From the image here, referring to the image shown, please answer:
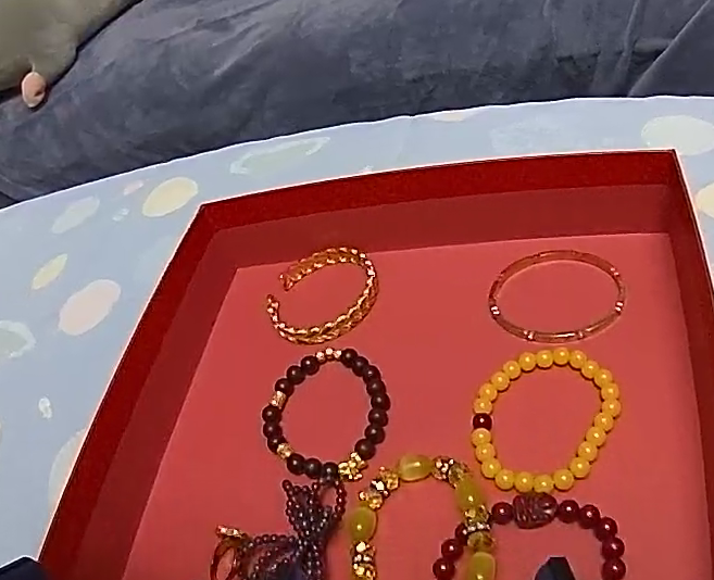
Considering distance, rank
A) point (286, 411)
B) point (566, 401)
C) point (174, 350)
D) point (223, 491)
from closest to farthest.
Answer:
1. point (566, 401)
2. point (223, 491)
3. point (286, 411)
4. point (174, 350)

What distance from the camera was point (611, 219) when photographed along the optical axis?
308 millimetres

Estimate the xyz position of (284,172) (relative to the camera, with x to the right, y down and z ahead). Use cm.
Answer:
(-4.9, -8.1, 45.1)

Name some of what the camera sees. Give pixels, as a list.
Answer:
- red bead bracelet (536, 578)
- chunky yellow stone bracelet (416, 567)

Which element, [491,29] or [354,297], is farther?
[491,29]

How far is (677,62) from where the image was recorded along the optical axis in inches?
28.62

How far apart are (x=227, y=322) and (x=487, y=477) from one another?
17.1 cm

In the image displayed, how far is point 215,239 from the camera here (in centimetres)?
36.4

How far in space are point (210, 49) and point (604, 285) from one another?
0.775m

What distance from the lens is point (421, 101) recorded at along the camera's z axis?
84.3 cm

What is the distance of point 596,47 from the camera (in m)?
0.748

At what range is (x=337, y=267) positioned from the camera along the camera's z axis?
35.7cm

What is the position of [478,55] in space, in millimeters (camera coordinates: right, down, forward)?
(143, -295, 794)

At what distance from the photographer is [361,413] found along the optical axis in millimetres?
284

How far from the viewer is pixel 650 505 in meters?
0.213

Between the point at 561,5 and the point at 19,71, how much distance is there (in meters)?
0.842

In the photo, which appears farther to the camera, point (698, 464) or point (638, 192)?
point (638, 192)

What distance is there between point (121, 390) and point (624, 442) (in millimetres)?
208
